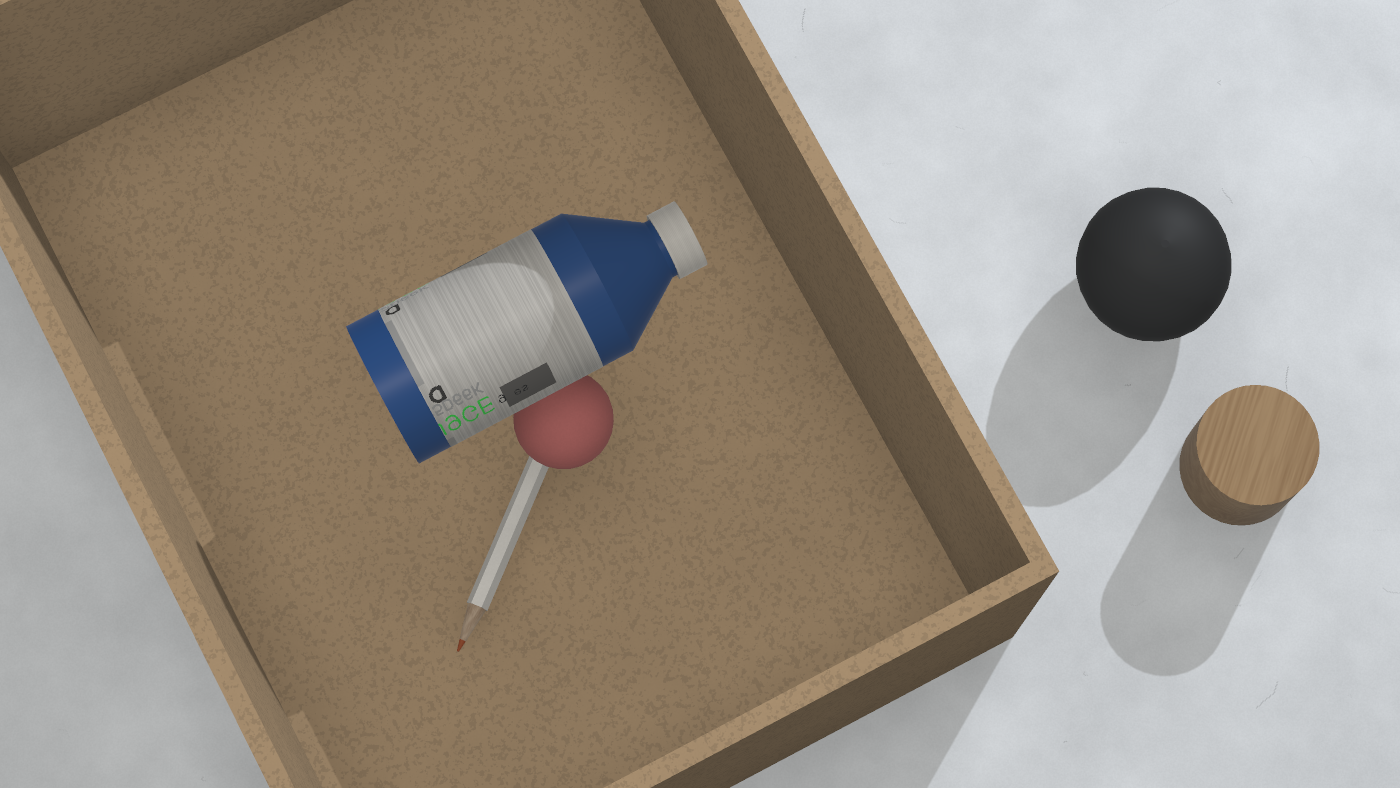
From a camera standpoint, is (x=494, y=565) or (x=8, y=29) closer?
(x=8, y=29)

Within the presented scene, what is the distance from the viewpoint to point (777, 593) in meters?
1.339

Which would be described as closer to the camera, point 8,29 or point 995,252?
point 8,29

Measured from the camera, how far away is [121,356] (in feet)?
4.467

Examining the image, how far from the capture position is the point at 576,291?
1263 millimetres

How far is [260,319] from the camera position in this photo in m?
1.366

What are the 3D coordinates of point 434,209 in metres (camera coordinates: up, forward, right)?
(0.082, 1.377, -0.118)

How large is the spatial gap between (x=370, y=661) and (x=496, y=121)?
0.248 metres

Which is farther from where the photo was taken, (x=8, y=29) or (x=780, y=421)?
(x=780, y=421)

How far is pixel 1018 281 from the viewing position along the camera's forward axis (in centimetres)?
137.4

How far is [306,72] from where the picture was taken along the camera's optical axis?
1.391m

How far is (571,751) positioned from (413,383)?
181mm

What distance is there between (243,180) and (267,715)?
0.921ft

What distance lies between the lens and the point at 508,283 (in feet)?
4.152

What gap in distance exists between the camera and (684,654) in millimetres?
1333

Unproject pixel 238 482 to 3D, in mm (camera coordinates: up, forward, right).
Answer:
(-39, 1349, -201)

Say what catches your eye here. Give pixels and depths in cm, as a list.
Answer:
- bottle (520,322): 126.2 cm
- pencil (502,546): 133.4 cm

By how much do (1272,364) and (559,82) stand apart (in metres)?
0.341
